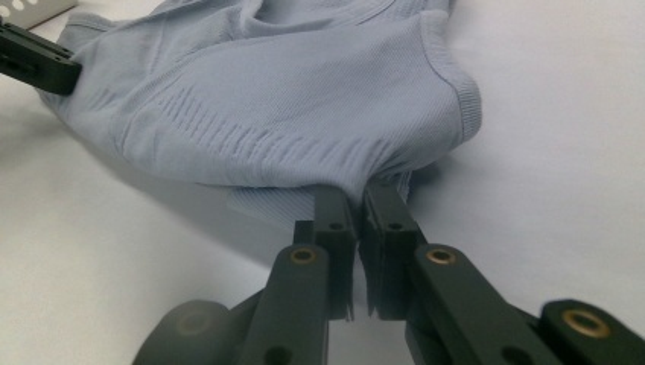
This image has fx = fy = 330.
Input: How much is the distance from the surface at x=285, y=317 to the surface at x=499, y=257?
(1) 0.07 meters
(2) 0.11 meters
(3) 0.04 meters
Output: (2)
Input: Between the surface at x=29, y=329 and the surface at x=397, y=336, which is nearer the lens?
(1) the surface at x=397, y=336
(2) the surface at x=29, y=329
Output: (1)
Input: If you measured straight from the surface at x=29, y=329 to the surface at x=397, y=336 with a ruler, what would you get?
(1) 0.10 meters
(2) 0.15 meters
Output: (2)
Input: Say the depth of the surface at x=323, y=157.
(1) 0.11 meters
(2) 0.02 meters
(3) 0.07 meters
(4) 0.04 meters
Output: (1)
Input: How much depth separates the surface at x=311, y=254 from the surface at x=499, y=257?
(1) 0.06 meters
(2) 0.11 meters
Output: (1)
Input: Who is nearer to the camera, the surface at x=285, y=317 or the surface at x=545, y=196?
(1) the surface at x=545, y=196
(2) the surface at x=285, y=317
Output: (2)
